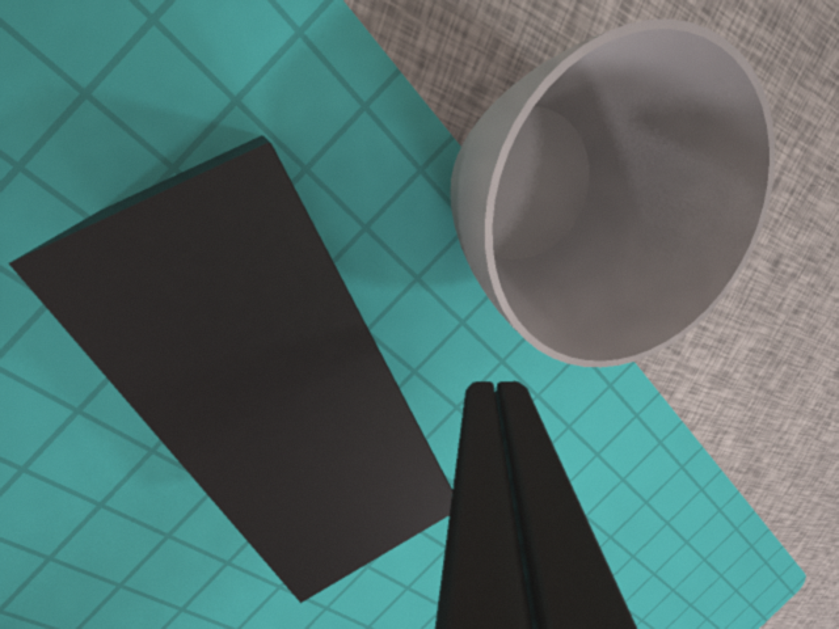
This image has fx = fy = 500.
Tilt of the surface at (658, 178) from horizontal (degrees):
75°
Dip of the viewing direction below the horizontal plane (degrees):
63°
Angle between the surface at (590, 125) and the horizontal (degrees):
70°
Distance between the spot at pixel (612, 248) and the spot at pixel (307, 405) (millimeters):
127 mm
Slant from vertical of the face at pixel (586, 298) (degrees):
14°
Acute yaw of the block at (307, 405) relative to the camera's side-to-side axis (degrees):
67°
